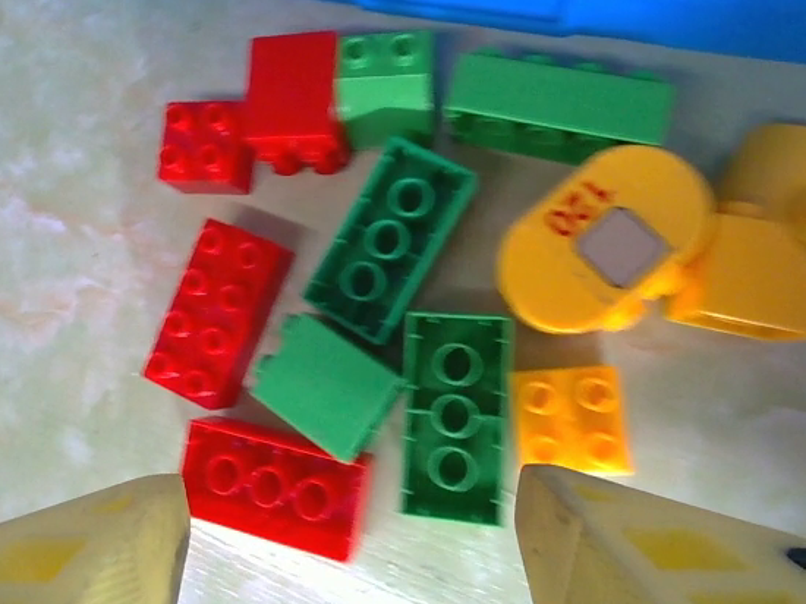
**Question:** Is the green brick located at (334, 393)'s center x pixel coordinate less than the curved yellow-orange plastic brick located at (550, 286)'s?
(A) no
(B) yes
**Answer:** (B) yes

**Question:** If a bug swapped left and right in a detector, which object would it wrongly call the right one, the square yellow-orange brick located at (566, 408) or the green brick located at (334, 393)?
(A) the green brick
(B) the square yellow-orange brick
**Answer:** (A) the green brick

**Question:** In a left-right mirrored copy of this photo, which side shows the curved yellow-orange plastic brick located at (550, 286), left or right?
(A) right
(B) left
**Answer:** (B) left

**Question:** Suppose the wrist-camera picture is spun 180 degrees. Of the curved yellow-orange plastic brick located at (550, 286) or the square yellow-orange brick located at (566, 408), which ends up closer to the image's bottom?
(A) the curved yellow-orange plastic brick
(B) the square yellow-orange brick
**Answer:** (A) the curved yellow-orange plastic brick

